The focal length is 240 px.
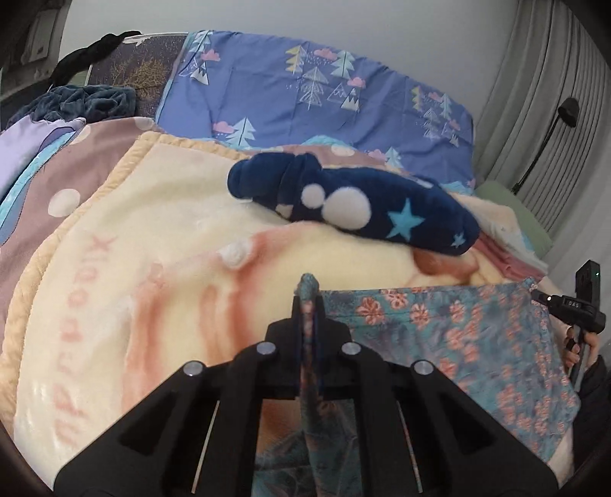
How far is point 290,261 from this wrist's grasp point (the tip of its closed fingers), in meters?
0.10

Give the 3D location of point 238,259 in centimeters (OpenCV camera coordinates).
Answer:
(-6.0, 1.4, 20.3)

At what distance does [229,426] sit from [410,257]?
0.29 meters

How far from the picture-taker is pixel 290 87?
0.73m

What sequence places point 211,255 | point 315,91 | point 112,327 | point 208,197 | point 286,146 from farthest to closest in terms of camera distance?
point 315,91, point 286,146, point 208,197, point 211,255, point 112,327

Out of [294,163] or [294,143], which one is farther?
[294,143]

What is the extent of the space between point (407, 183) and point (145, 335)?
339 millimetres

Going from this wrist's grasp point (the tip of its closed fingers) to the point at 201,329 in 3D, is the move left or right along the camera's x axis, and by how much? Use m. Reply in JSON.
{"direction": "left", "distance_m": 0.076}

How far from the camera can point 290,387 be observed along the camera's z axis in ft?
0.21

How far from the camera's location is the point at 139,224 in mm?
227

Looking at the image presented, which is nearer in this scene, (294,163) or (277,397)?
(277,397)

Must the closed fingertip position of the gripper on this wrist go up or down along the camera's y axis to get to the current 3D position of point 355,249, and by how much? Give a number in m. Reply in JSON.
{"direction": "up", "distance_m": 0.027}

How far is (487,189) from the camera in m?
1.00

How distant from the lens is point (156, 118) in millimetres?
571

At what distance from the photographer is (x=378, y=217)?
28.4cm

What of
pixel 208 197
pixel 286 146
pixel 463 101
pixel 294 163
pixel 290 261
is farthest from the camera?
pixel 463 101

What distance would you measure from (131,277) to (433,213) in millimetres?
353

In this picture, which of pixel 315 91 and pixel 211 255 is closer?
pixel 211 255

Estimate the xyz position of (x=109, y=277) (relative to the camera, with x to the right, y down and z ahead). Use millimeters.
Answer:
(-181, 32, 158)

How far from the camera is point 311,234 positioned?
0.871ft

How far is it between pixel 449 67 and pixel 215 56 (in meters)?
1.25

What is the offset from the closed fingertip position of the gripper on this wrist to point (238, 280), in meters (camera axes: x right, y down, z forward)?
(-0.057, -0.003, 0.062)

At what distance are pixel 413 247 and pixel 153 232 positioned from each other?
33.4cm

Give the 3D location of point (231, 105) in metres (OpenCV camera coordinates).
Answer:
(-0.261, -0.487, 0.697)

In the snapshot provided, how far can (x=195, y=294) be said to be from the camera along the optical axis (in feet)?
0.55

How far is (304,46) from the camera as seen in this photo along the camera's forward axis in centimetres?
68.6

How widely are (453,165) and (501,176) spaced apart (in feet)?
1.65
